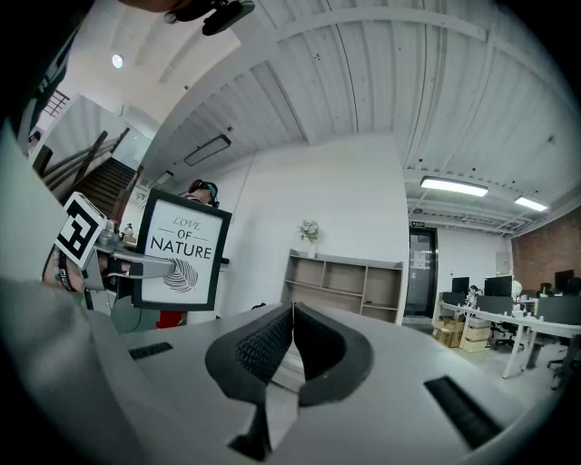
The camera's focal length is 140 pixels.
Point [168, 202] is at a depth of 0.18 m.
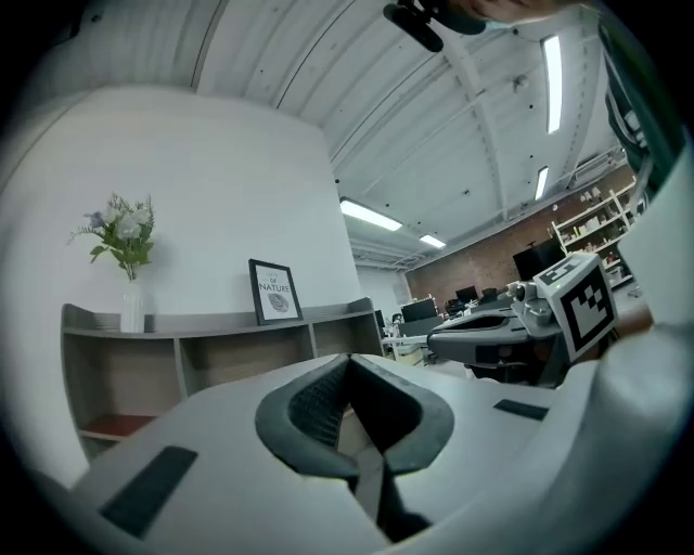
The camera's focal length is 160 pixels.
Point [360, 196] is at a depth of 2.25 m.
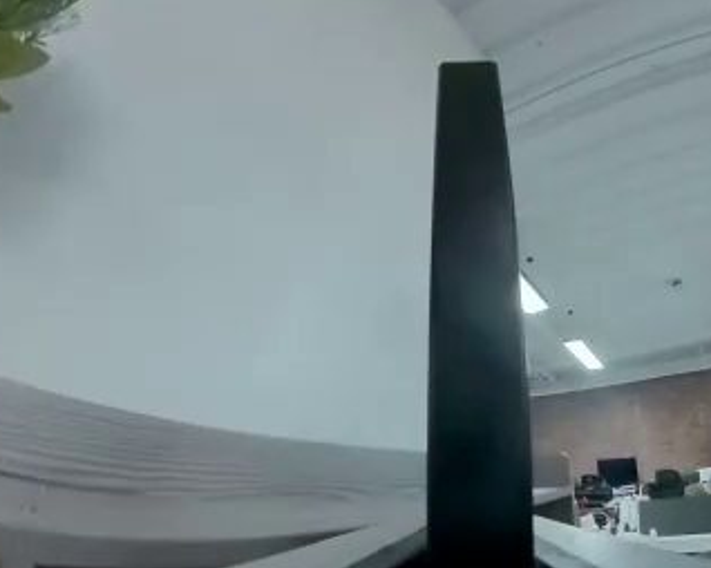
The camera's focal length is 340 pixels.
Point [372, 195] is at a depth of 0.50 m.
